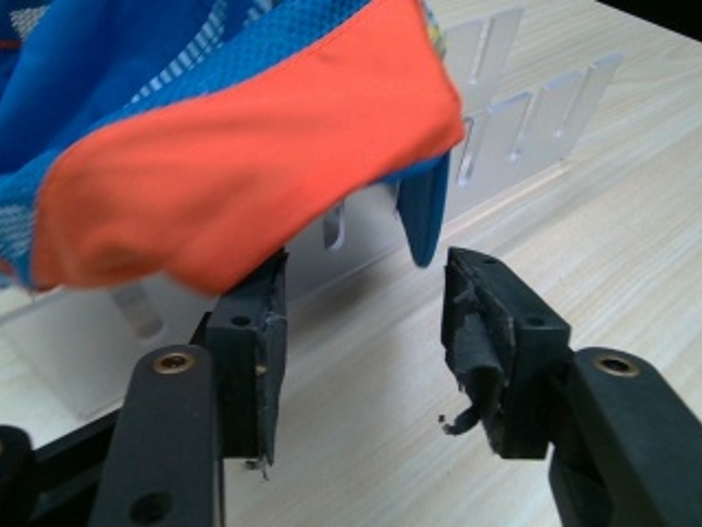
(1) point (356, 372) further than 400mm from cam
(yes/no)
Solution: No.
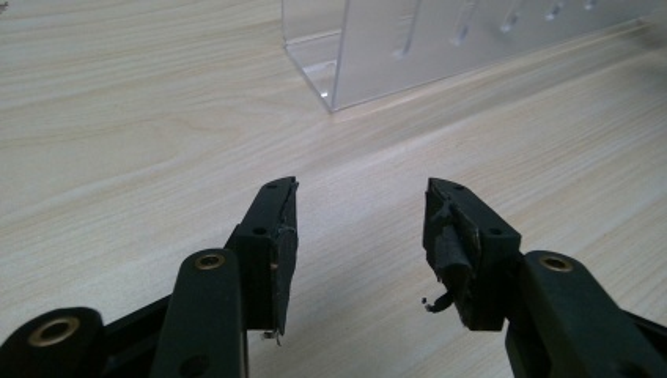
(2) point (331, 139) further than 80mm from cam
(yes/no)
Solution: Yes.
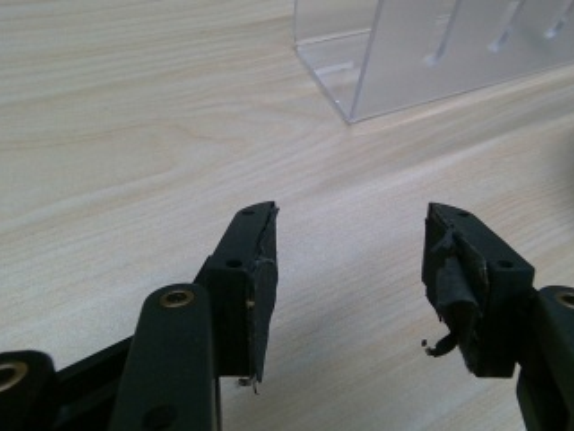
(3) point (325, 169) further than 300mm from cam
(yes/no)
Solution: No.
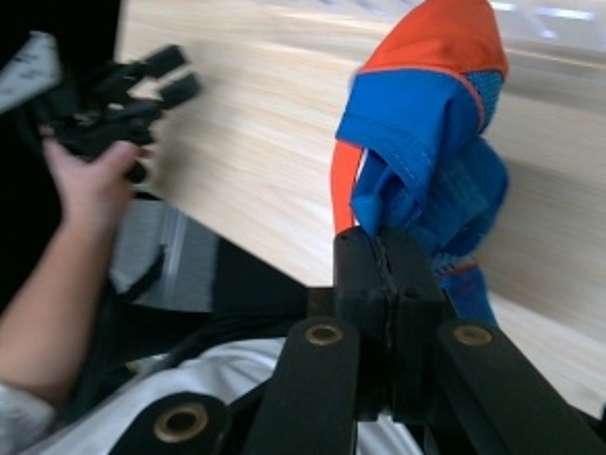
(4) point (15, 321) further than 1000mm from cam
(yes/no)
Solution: No.
